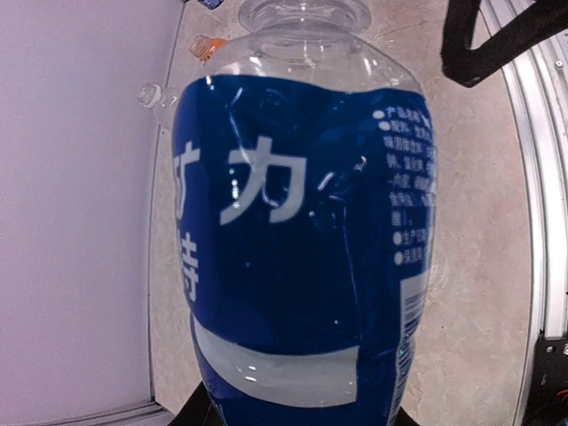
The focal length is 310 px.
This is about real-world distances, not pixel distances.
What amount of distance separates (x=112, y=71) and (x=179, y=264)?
502 mm

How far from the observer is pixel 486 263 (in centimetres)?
28.2

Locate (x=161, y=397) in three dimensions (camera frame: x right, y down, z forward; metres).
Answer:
(-0.288, 0.427, 0.604)

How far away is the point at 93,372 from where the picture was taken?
546 millimetres

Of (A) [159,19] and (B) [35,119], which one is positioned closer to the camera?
(B) [35,119]

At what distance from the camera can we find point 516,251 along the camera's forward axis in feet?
0.862

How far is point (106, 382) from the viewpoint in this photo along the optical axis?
567mm

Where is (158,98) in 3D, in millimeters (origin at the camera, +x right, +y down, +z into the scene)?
(-158, -143, 352)

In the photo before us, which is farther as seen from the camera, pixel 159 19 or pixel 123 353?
pixel 159 19

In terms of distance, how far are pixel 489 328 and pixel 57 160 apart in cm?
77.9

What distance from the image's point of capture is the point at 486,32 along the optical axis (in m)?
0.291

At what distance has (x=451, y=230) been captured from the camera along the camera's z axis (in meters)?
0.310

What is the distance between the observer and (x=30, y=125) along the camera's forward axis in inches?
18.80

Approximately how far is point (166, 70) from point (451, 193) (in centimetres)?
78.1

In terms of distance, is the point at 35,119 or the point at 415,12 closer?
the point at 415,12

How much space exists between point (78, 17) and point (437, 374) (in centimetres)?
97.8

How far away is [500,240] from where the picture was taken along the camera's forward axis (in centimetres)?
27.6

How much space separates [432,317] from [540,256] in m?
0.137

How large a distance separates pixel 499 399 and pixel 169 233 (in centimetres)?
62.8

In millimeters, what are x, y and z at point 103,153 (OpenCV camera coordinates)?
(-413, -136, 623)

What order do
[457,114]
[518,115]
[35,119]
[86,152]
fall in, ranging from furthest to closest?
[86,152] → [35,119] → [457,114] → [518,115]

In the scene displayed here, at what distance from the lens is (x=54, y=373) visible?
0.471 meters

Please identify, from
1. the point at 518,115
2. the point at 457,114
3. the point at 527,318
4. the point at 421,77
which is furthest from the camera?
the point at 421,77
